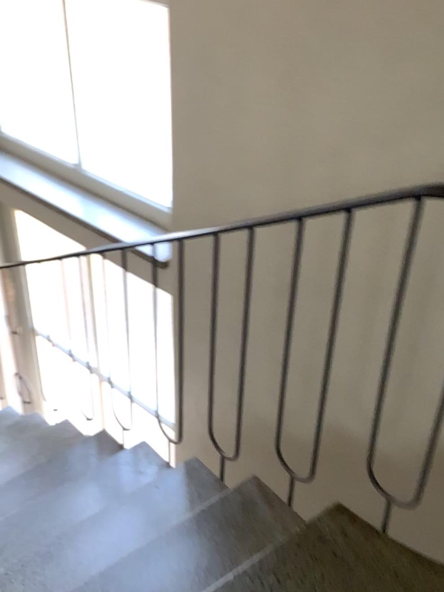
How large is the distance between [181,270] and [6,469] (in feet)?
3.60

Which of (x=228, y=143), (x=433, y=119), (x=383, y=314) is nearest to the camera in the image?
(x=433, y=119)

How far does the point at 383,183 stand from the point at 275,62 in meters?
0.46

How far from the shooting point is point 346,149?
198 centimetres

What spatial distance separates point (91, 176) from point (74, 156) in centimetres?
13

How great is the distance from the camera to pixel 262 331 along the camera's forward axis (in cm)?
252

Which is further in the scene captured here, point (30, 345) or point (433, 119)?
point (30, 345)

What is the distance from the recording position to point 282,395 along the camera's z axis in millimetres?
2591

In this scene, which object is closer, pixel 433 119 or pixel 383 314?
pixel 433 119

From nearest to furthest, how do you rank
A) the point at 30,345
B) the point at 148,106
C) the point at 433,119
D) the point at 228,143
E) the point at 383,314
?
the point at 433,119 < the point at 383,314 < the point at 228,143 < the point at 148,106 < the point at 30,345

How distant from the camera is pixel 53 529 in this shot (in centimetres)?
226

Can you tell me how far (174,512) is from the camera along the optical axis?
2198 millimetres

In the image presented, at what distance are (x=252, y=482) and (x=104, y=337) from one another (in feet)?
3.14

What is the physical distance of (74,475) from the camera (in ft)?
8.72

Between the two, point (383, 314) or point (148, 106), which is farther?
point (148, 106)

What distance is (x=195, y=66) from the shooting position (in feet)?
7.30

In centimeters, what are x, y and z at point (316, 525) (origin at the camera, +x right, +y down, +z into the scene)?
(23, 57, 179)

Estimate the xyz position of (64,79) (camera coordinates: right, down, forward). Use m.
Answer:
(-0.68, -0.93, 3.07)

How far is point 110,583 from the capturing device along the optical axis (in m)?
1.85

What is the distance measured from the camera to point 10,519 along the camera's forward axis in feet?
7.93

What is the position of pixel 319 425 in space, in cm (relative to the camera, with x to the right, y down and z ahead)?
(27, 36, 200)

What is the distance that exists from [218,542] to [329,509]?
310mm

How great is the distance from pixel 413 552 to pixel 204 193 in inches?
50.7
